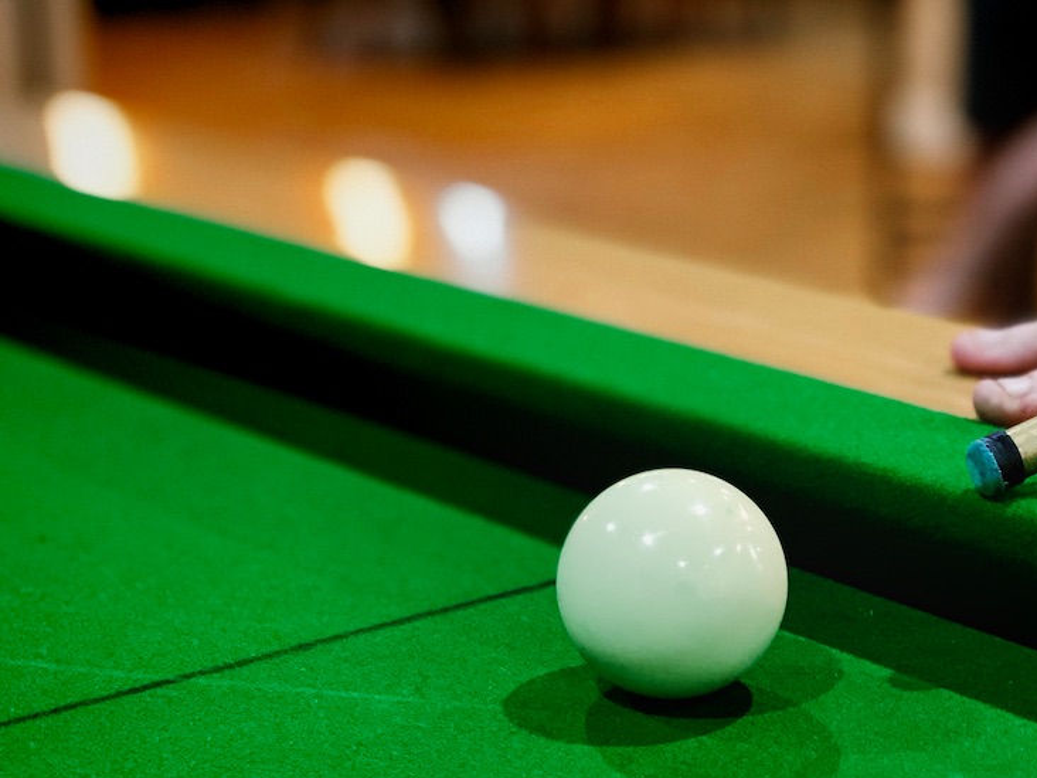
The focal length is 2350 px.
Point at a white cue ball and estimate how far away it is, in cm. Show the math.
Pixel: (670, 584)
Edge pixels: (561, 618), (781, 549)
Size in the image = sqrt((781 - 561)**2 + (618 - 549)**2) = 231 px
Physical size ~ 5.2 cm
Distance = focal length * physical size / size in the image = 2350 * 5.2 / 231 = 52.9 cm
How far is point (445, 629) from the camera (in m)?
0.578
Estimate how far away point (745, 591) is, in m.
0.537
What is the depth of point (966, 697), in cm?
55.1
